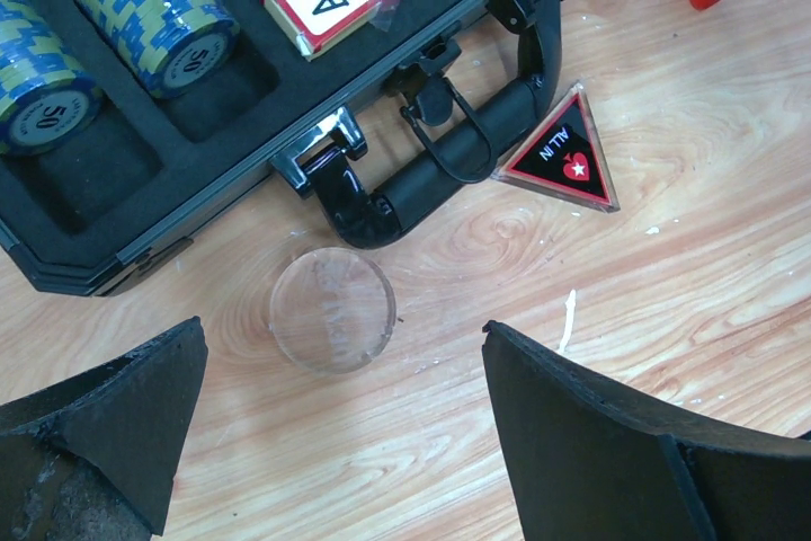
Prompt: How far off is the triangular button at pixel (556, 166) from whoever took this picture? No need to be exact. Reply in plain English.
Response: Along the camera's viewing axis, the triangular button at pixel (556, 166) is 24 cm out.

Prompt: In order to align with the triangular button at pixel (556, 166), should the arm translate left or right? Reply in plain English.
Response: Relative to my fingers, the triangular button at pixel (556, 166) is on my right.

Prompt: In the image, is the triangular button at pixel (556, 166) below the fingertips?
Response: No.

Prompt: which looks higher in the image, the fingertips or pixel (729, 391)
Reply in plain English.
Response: In the image, the fingertips appear higher than pixel (729, 391).

